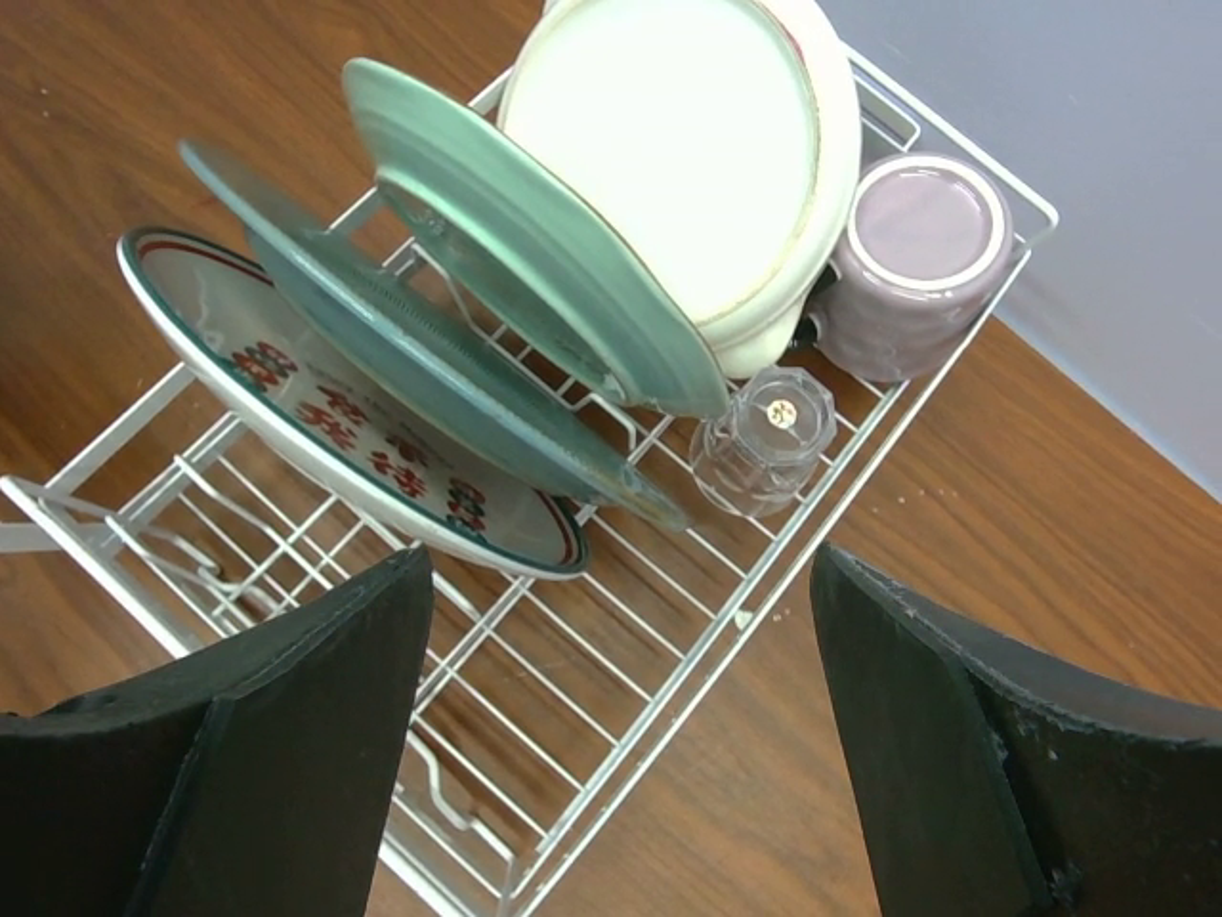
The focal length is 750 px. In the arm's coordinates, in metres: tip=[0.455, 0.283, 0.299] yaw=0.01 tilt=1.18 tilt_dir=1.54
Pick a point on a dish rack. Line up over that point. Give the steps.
Dish rack: at (558, 686)
Going straight down, the gripper lands at: (572, 653)
Gap right in the image ≈ -0.007 m
Gap up in the image ≈ -0.017 m
Image right, in the arm's axes = (cos(yaw), sin(yaw)) = (cos(0.01), sin(0.01)) = (1.000, 0.010)
Image up, in the arm's axes = (-sin(yaw), cos(yaw)) = (-0.010, 1.000)
Move = gap right · image right + gap up · image up = -0.007 · (1.000, 0.010) + (-0.017) · (-0.010, 1.000) = (-0.007, -0.017) m
Target = tip + move = (0.455, 0.283) + (-0.007, -0.017) = (0.448, 0.266) m
Length of the move = √((-0.007)² + (-0.017)²) = 0.018 m
Lined up before moving (within 0.02 m)? 0.018 < 0.02, so yes
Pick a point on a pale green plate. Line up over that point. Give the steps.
Pale green plate: at (493, 218)
Going straight down, the gripper lands at: (572, 653)
Gap right in the image ≈ -0.035 m
Gap up in the image ≈ 0.116 m
Image right, in the arm's axes = (cos(yaw), sin(yaw)) = (cos(0.01), sin(0.01)) = (1.000, 0.010)
Image up, in the arm's axes = (-sin(yaw), cos(yaw)) = (-0.010, 1.000)
Move = gap right · image right + gap up · image up = -0.035 · (1.000, 0.010) + 0.116 · (-0.010, 1.000) = (-0.036, 0.116) m
Target = tip + move = (0.455, 0.283) + (-0.036, 0.116) = (0.419, 0.399) m
Length of the move = √((-0.036)² + 0.116²) = 0.121 m
Lined up before moving (within 0.02 m)? 0.121 ≥ 0.02, so no
